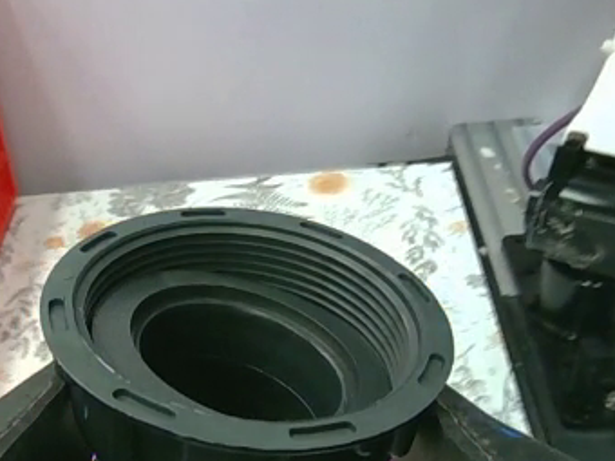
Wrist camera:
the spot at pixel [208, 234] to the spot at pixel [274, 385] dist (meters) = 0.03
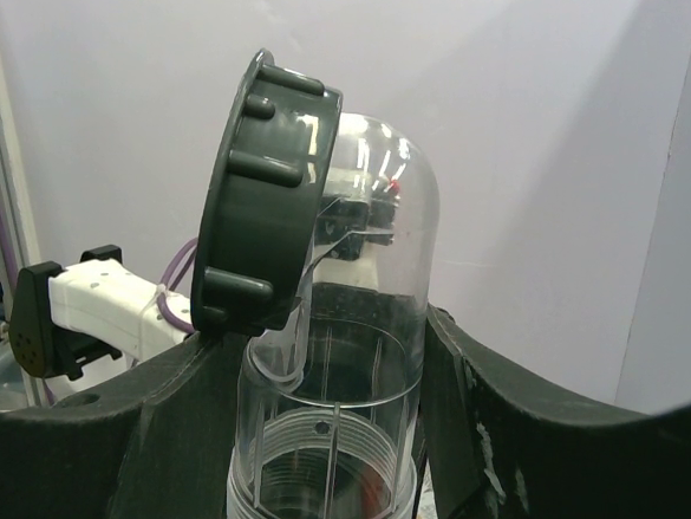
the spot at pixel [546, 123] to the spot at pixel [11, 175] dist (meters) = 0.81
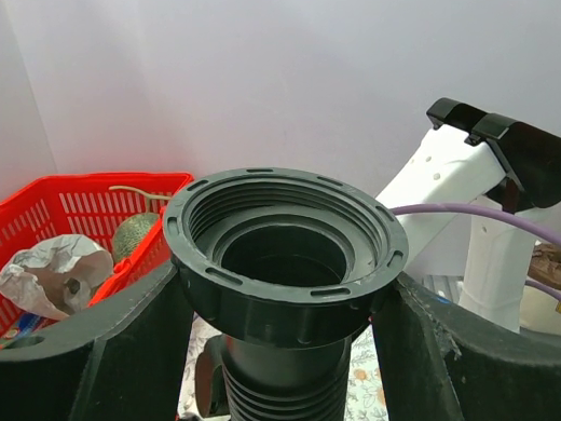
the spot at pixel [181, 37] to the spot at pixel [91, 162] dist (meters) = 0.32
